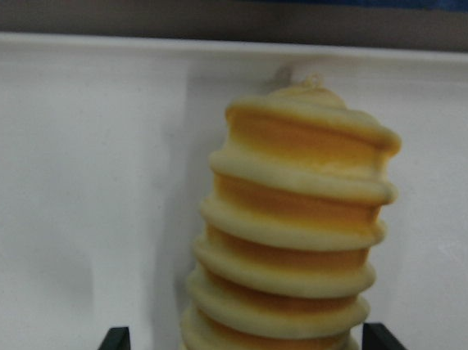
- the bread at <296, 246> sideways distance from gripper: right 1.1 cm
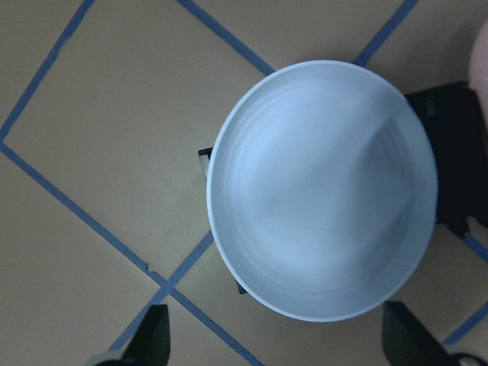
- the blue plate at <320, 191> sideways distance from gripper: right 5.1 cm
